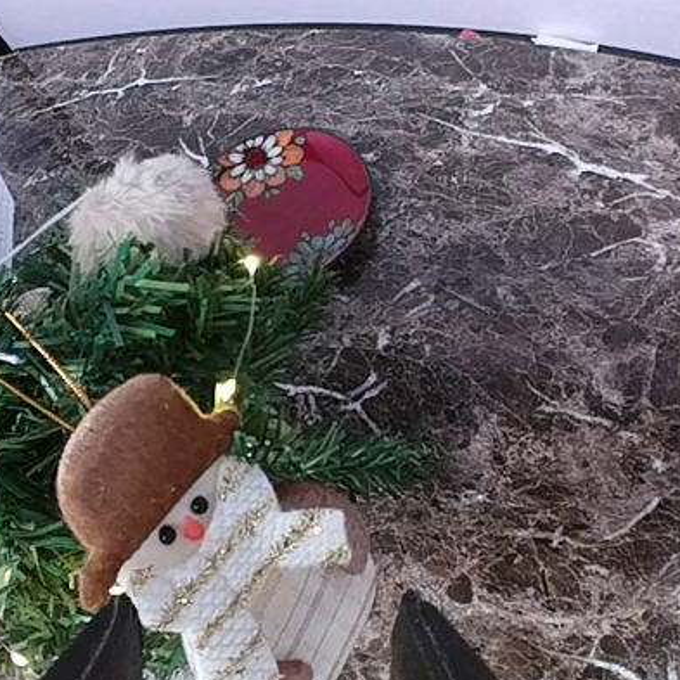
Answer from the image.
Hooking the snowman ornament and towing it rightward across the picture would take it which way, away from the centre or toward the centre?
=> toward the centre
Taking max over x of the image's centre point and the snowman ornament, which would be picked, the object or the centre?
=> the centre
